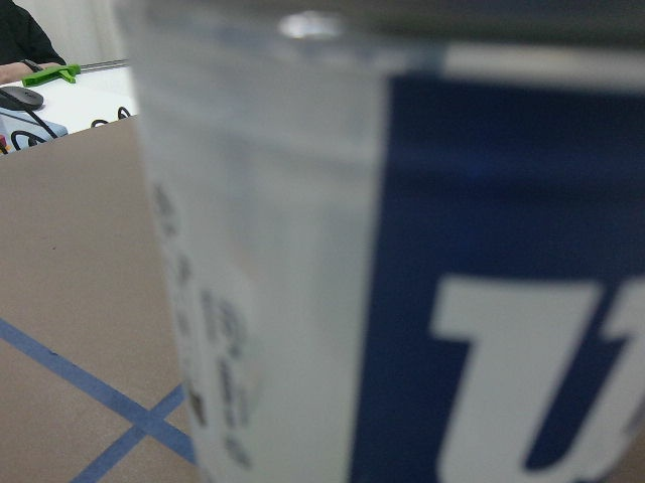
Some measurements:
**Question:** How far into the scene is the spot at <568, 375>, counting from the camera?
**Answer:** Roughly 14.3 centimeters.

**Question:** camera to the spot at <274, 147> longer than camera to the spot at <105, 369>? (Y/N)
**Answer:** N.

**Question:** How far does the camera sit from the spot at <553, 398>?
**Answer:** Roughly 14.2 centimeters.

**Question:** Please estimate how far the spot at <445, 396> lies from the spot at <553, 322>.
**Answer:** Roughly 4.0 centimeters.

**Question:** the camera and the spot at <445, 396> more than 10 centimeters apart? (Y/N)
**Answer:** Y.

